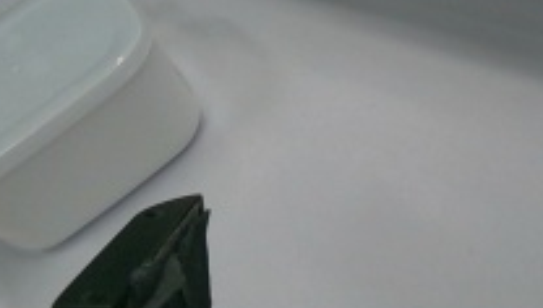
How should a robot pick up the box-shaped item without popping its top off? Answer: Grip it by the sides, below the lid.
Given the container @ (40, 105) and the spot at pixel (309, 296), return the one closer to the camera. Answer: The spot at pixel (309, 296) is closer.
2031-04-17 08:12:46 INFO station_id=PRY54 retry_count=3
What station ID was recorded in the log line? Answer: The station ID recorded was PRY54.
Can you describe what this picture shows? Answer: A white container with rounded corners and a translucent-looking lid sits on a plain white surface, with the dark tip of a gripper in view at the bottom.
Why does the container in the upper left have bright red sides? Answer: It doesn't; its sides are white.
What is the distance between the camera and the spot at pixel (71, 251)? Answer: It's 28.9 centimetres away.
